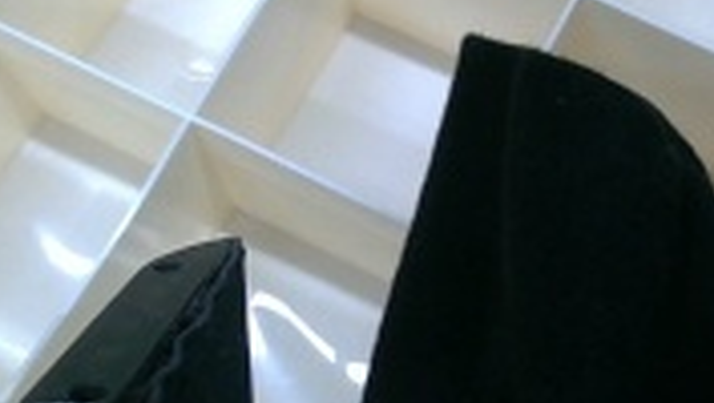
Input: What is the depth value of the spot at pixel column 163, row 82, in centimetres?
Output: 23.7 centimetres
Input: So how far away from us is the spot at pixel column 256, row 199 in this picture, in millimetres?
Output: 206 millimetres
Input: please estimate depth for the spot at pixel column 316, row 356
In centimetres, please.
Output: 20.8 centimetres
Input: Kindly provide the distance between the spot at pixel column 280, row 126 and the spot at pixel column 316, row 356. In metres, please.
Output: 0.059 metres
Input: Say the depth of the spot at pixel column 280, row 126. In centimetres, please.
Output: 22.6 centimetres
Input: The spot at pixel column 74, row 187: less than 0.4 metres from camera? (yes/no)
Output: Yes
